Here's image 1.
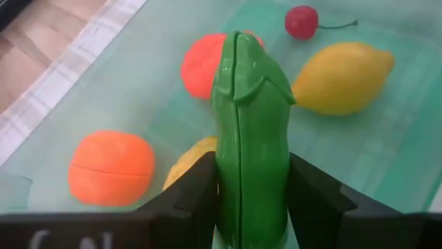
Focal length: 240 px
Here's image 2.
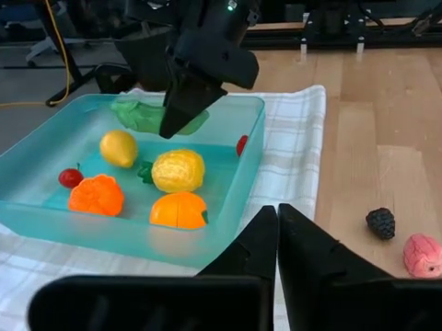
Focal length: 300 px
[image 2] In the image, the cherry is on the left.
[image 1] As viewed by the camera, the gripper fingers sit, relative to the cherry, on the left.
